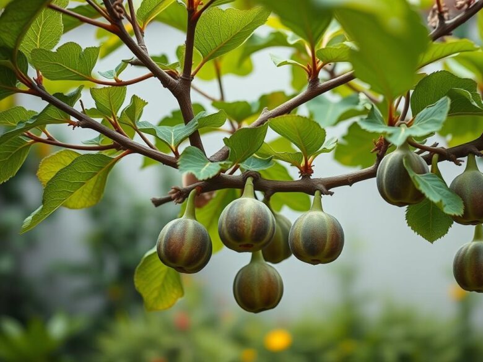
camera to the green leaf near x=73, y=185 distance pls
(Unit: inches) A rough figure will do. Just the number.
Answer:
27
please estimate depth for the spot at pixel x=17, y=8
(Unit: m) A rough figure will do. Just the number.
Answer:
0.59
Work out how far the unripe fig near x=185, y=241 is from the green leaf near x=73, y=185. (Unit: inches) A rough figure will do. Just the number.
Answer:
4
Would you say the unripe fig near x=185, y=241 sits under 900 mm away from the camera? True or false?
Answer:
True.
